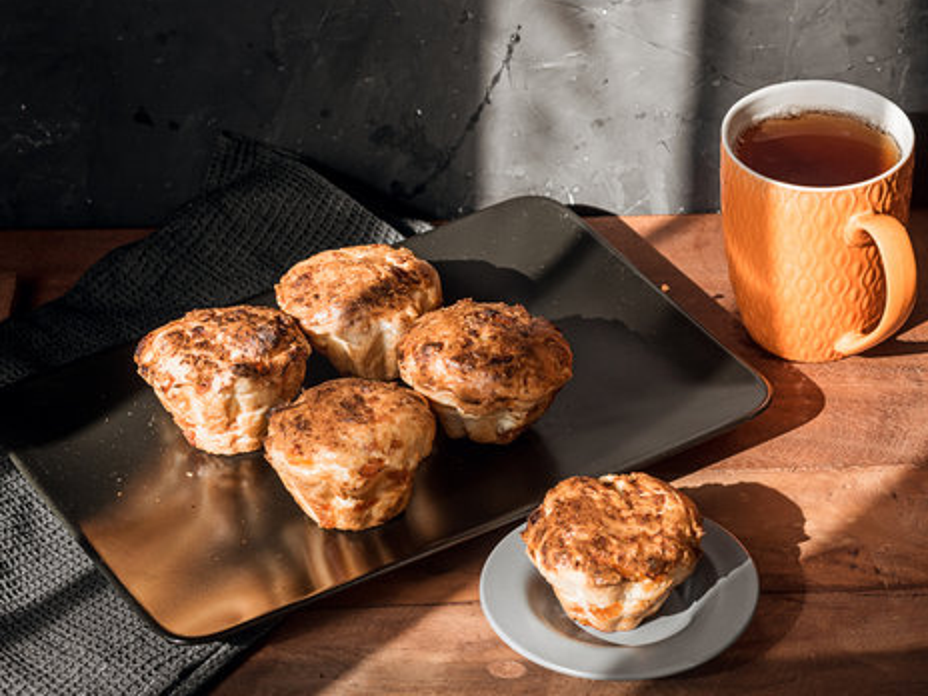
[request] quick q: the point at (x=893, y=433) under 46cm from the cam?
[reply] No.
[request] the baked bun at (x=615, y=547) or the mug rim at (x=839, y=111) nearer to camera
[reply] The baked bun.
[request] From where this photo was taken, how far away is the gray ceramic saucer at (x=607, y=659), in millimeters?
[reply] Roughly 786mm.
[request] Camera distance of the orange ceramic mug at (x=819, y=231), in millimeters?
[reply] Roughly 907mm.
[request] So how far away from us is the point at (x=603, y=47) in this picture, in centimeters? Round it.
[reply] Roughly 101cm.
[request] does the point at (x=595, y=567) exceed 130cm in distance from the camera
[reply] No.
